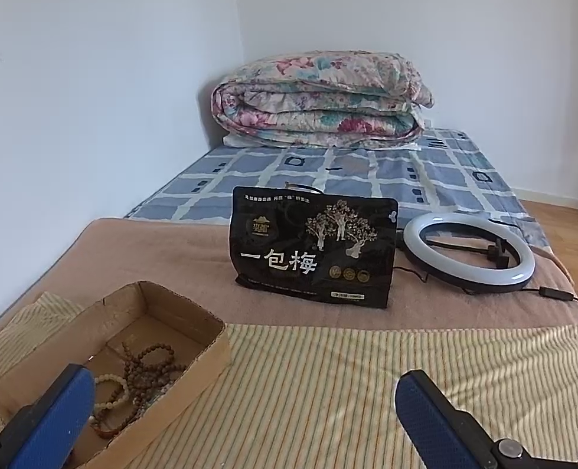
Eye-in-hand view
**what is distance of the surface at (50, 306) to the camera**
Approx. 0.497 m.

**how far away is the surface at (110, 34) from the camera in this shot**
Approx. 0.713 m.

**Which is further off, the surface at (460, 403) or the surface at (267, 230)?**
The surface at (267, 230).

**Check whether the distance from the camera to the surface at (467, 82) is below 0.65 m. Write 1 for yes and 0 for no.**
0

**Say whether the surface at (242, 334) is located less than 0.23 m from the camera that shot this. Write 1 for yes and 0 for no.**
0

